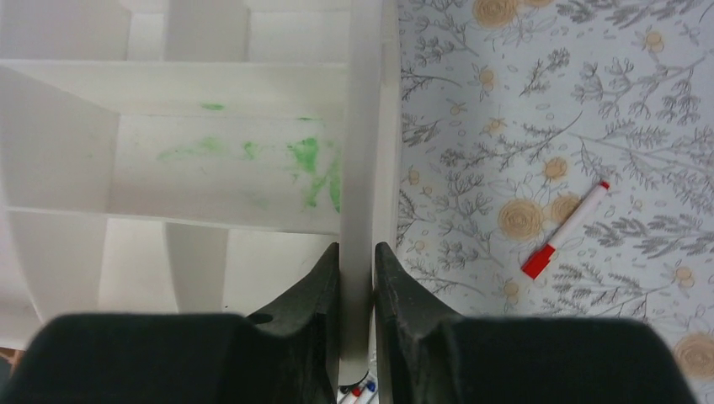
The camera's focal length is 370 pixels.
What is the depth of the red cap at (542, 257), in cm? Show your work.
True size ≈ 3.3 cm
Edges: (526, 273), (553, 247)
Size in the image = sqrt((553 - 526)^2 + (273 - 247)^2) = 37 px
Distance from the camera = focal length * true size / size in the image = 370 * 3.3 / 37 = 33.0 cm
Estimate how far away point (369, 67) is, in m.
0.11
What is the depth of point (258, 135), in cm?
20.3
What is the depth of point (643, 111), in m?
0.31
